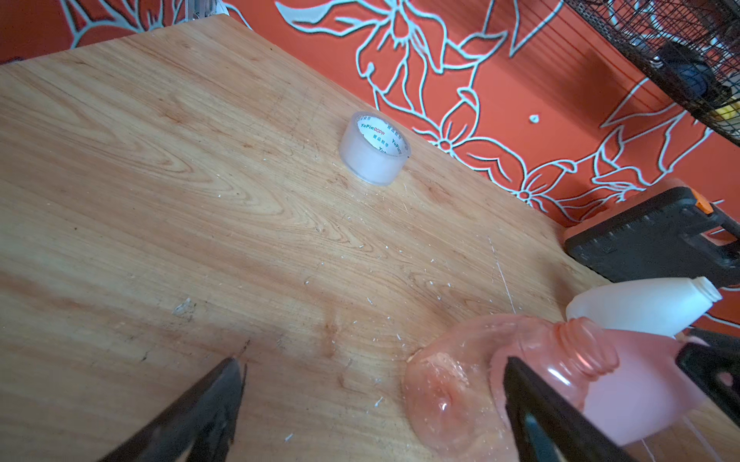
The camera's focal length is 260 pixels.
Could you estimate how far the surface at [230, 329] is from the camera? The surface at [230, 329] lies at roughly 17.7 centimetres from the camera.
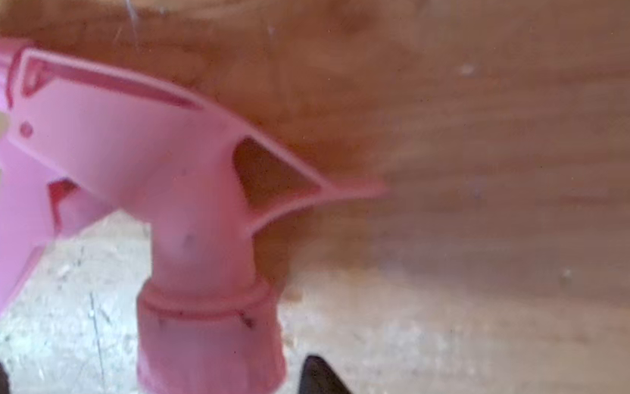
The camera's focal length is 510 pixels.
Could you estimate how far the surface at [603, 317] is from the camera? The surface at [603, 317] lies at roughly 13.1 centimetres from the camera.
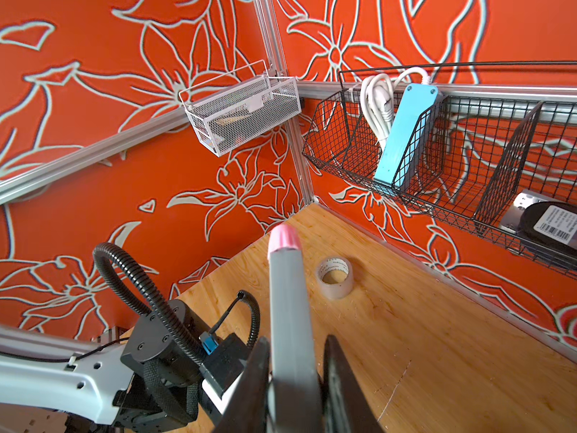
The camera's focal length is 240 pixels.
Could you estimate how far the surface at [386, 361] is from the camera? The surface at [386, 361] lies at roughly 47.2 centimetres from the camera.
